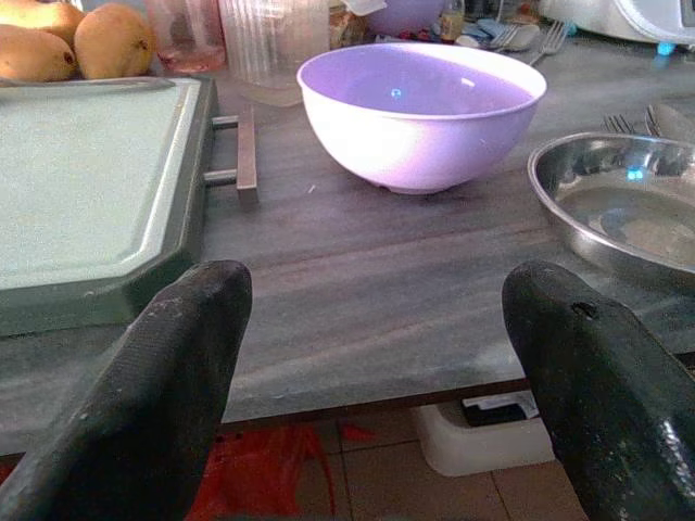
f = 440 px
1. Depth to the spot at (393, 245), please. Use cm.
About 23.2 cm from the camera.
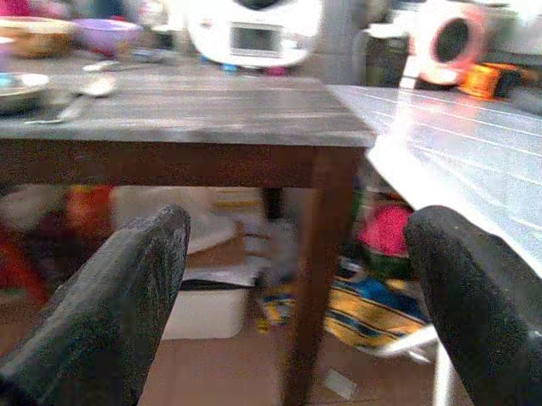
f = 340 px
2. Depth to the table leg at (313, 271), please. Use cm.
About 57.7 cm from the camera.
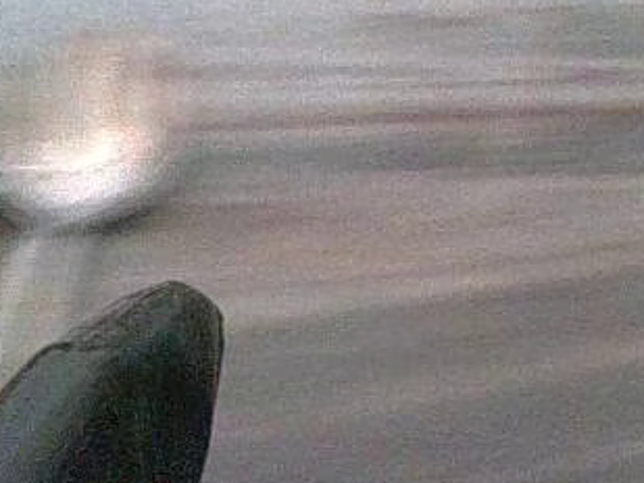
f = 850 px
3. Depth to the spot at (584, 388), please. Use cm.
About 17.1 cm from the camera.
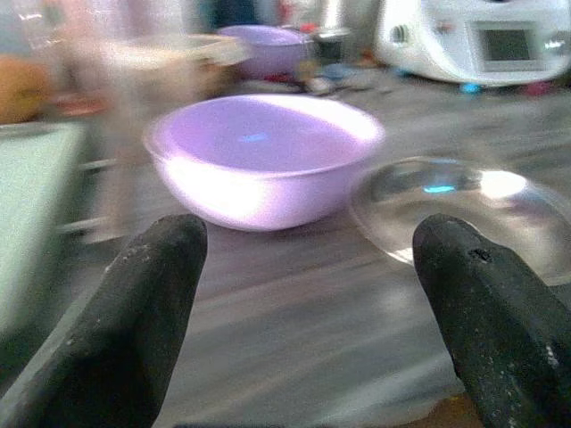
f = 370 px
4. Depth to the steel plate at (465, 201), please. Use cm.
About 26.8 cm from the camera.
